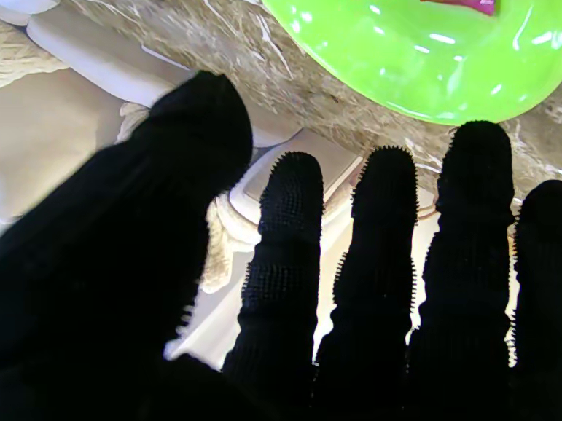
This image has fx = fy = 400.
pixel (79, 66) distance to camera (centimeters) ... 59
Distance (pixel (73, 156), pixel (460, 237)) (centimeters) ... 51
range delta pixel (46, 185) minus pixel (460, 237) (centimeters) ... 39
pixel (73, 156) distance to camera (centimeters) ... 51
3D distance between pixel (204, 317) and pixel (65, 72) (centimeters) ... 42
